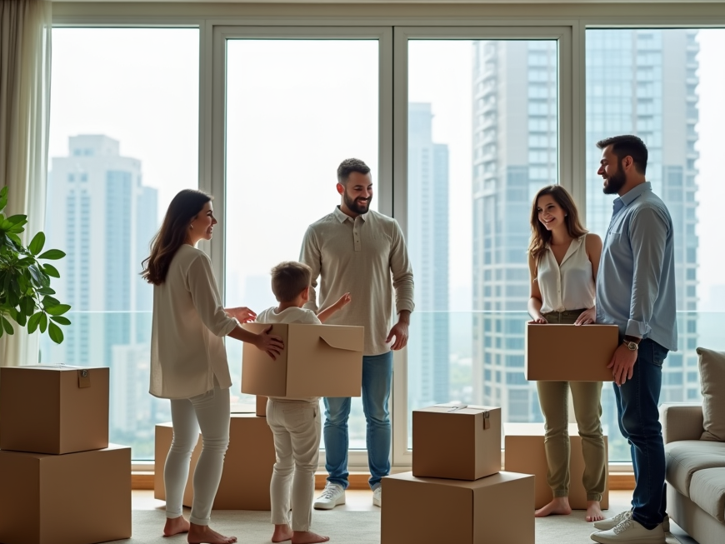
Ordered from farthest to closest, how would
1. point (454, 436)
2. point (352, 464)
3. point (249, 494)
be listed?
point (352, 464)
point (249, 494)
point (454, 436)

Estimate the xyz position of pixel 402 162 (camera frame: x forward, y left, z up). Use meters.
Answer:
(4.55, -0.23, 0.62)

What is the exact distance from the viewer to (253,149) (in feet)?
15.1

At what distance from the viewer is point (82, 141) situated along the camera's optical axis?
4.62m

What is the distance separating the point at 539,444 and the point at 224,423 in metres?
1.51

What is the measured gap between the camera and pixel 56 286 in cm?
461

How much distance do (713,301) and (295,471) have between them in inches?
107

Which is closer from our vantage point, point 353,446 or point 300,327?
point 300,327

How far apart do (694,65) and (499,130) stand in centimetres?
117

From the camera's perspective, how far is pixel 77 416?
316 centimetres

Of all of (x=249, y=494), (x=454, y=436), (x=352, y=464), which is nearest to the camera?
(x=454, y=436)

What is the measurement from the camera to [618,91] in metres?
4.55

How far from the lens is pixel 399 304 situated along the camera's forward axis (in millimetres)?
3905

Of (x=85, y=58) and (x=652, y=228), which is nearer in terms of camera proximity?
(x=652, y=228)

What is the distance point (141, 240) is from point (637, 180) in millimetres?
2785

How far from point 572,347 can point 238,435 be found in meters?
1.62

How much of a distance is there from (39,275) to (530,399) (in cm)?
266

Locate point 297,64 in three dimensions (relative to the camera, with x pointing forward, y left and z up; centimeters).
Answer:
(462, 37, 119)

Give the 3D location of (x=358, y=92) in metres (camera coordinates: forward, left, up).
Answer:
(4.61, 0.02, 1.03)

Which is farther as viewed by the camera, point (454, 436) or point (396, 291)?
point (396, 291)

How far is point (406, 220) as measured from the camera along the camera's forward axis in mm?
4554

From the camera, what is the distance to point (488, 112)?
4.58m

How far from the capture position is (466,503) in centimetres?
267
